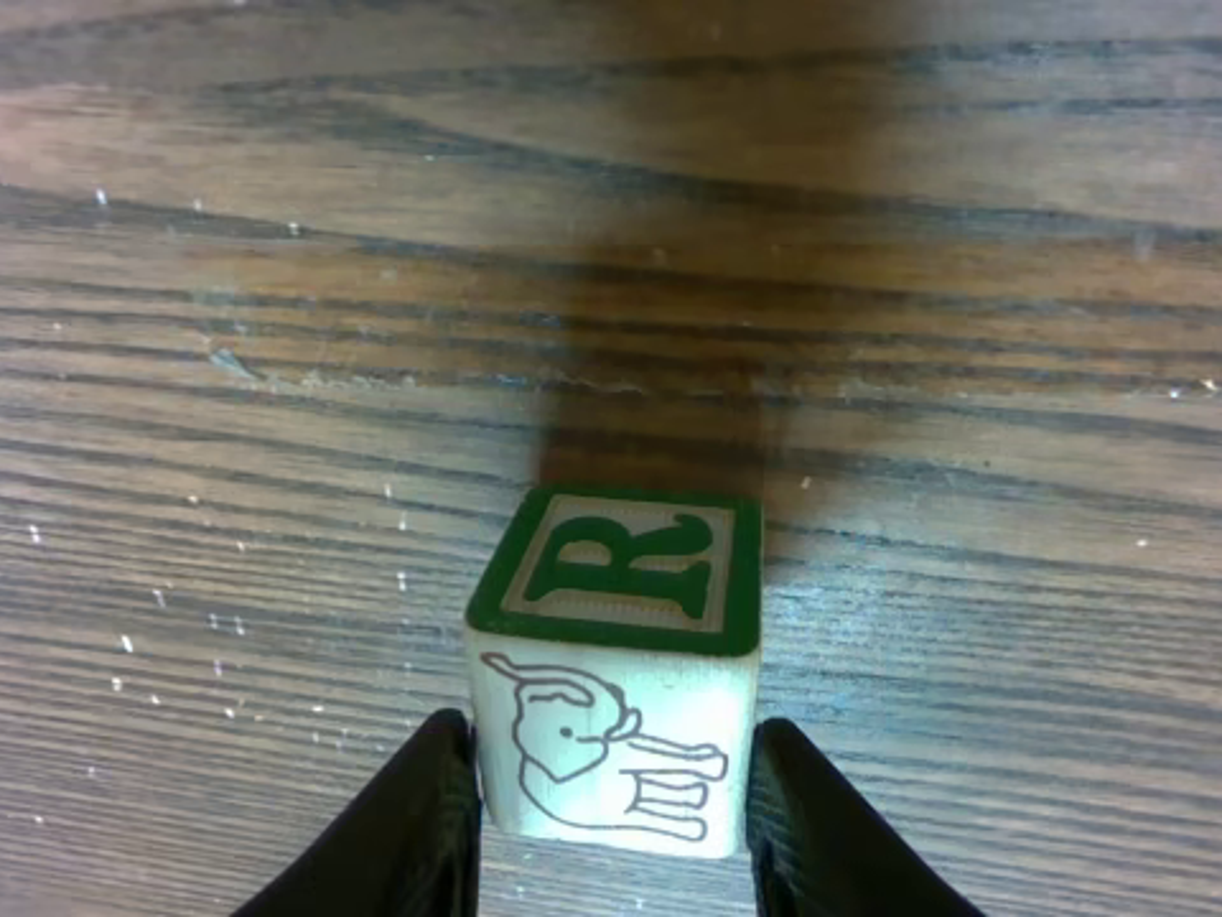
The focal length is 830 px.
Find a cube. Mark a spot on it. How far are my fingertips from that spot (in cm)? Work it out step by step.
Where the fingertips would meet: at (632, 758), depth ≈ 9.5 cm
Cube: at (617, 602), depth ≈ 8.7 cm
Forward = object depth - fingertip depth = 8.7 - 9.5 = -0.8 cm
Right of the fingertips ≈ -0.2 cm
Down from the fingertips ≈ -1.9 cm
Total distance = sqrt(forward^2 + right^2 + down^2) = sqrt((-0.8)^2 + (-0.2)^2 + (-1.9)^2) = 2.1 cm
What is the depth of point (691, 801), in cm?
8.8
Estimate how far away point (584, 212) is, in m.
0.091
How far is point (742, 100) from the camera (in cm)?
8.3
